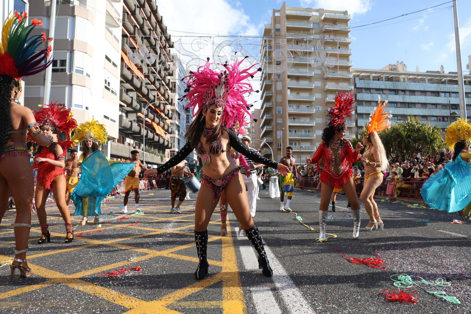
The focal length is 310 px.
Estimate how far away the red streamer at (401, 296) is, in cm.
270.3
